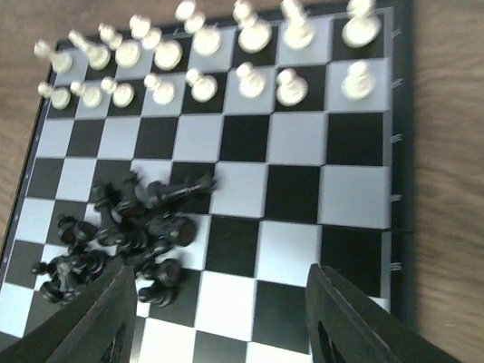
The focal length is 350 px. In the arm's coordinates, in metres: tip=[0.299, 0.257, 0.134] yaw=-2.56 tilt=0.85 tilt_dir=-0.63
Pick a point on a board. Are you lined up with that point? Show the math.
Board: pixel (314, 175)
Where the gripper would land if lowered straight down: (292, 288)
Error right in the picture ≈ 0.016 m
Error up in the picture ≈ 0.059 m
Picture right, in the arm's axes = (cos(yaw), sin(yaw)) = (cos(-2.56), sin(-2.56)) = (-0.836, -0.549)
Picture up, in the arm's axes = (-sin(yaw), cos(yaw)) = (0.549, -0.836)
Move = error right * picture right + error up * picture up = 0.016 * (-0.836, -0.549) + 0.059 * (0.549, -0.836) = (0.019, -0.058) m
Goal = tip + move = (0.299, 0.257) + (0.019, -0.058) = (0.318, 0.199) m
Length of the move = sqrt(0.019^2 + (-0.058)^2) = 0.061 m
Lined up (within 0.02 m)? 0.061 >= 0.02, so no
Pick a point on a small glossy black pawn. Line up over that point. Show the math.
Small glossy black pawn: pixel (157, 295)
Where the gripper would land if lowered straight down: (292, 288)
Error right in the picture ≈ -0.077 m
Error up in the picture ≈ -0.004 m
Picture right, in the arm's axes = (cos(yaw), sin(yaw)) = (cos(-2.56), sin(-2.56)) = (-0.836, -0.549)
Picture up, in the arm's axes = (-sin(yaw), cos(yaw)) = (0.549, -0.836)
Move = error right * picture right + error up * picture up = -0.077 * (-0.836, -0.549) + (-0.004) * (0.549, -0.836) = (0.062, 0.046) m
Goal = tip + move = (0.299, 0.257) + (0.062, 0.046) = (0.361, 0.303) m
Length of the move = sqrt(0.062^2 + 0.046^2) = 0.077 m
Already lined up (within 0.02 m)? 0.077 >= 0.02, so no
